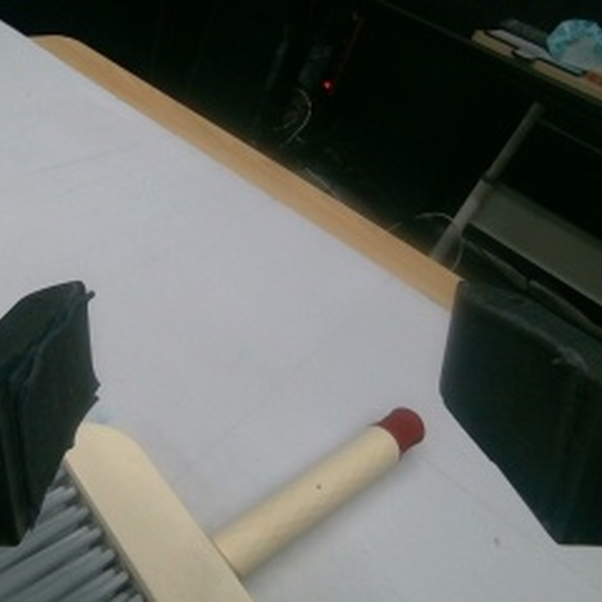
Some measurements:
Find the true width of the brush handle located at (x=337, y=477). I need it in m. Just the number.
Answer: 0.018
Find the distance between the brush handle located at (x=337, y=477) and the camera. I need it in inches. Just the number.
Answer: 9.8
